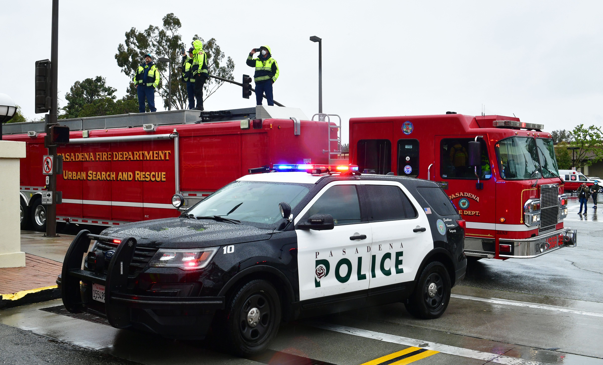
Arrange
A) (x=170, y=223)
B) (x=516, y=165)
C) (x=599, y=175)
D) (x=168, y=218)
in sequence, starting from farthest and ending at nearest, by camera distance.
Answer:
(x=599, y=175) > (x=516, y=165) > (x=168, y=218) > (x=170, y=223)

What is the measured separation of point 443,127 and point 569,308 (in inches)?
145

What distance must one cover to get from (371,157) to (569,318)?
189 inches

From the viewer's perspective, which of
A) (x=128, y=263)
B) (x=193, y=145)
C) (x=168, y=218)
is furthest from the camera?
(x=193, y=145)

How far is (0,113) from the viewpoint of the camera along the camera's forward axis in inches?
372

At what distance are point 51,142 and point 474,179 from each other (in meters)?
9.80

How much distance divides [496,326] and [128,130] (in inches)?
374

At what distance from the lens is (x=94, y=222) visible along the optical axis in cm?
1423

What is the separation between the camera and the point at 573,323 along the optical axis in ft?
23.5

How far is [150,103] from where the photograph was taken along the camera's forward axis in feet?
52.6

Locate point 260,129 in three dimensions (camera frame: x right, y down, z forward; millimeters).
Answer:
(-768, -1003, 10953)

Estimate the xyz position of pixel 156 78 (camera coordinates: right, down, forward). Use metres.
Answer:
(-3.99, -2.86, 15.98)

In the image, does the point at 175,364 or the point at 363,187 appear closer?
the point at 175,364

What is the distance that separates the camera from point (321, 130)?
11.9 m

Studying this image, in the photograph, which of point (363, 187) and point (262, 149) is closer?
point (363, 187)

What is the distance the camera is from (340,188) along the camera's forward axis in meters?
6.30

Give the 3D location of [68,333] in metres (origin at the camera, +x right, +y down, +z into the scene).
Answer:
(-2.45, 1.59, 6.09)

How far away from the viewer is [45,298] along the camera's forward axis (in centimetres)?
759

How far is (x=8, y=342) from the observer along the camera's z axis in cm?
571

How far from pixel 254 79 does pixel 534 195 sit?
25.2 feet

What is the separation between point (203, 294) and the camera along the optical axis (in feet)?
16.2

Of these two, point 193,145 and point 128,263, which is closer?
point 128,263

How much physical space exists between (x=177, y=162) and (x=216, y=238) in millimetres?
7377
